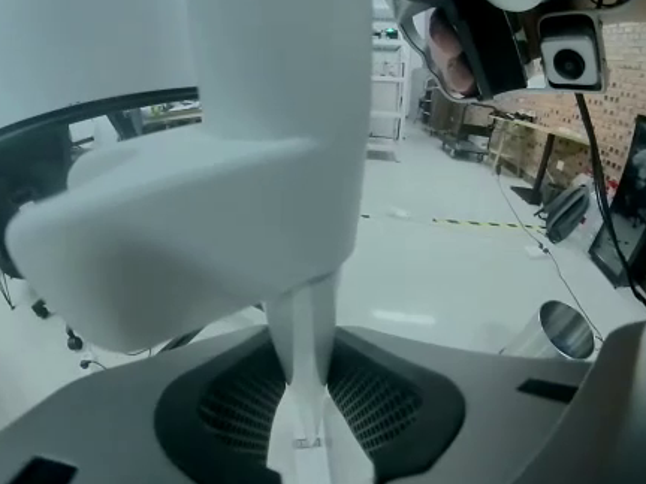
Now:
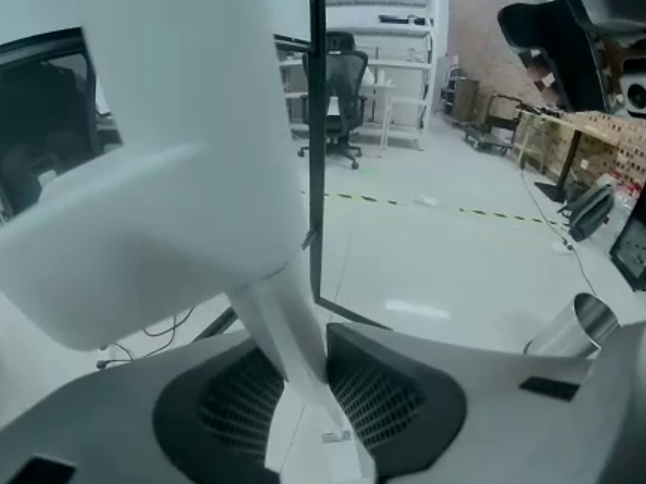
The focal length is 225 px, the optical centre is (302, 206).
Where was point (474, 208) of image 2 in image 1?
[448, 217]
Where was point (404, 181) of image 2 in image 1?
[379, 194]
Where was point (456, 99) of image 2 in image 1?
[433, 108]
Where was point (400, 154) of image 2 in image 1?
[377, 166]
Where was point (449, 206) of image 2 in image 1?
[423, 217]
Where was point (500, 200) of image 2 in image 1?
[476, 207]
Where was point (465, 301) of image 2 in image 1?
[437, 312]
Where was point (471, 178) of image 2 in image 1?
[447, 186]
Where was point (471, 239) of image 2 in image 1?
[445, 249]
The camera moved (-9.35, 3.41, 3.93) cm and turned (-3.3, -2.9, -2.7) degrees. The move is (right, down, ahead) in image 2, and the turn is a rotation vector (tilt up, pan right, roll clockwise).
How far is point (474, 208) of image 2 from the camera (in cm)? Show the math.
Match in image 1: (448, 217)
Lens distortion: too large to triangulate
Depth by eye ≈ 143.9 cm
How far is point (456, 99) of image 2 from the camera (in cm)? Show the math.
Match in image 1: (433, 108)
Lens distortion: too large to triangulate
Depth by eye ≈ 387.6 cm
